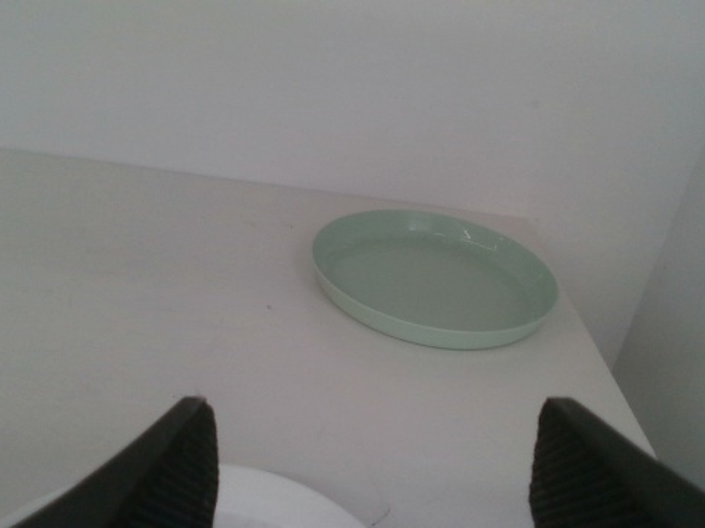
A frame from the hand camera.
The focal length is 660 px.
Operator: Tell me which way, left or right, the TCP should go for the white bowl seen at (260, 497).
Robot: left
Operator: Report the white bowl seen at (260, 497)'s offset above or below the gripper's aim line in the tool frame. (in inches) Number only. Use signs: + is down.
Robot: 5.1
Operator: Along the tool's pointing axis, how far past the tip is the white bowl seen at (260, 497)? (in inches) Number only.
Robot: 5.6
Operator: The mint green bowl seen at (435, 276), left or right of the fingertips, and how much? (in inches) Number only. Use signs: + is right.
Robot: 2.5
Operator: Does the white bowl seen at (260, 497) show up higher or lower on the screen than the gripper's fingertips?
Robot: lower
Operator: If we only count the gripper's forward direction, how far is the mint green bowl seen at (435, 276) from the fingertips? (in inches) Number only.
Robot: 15.5
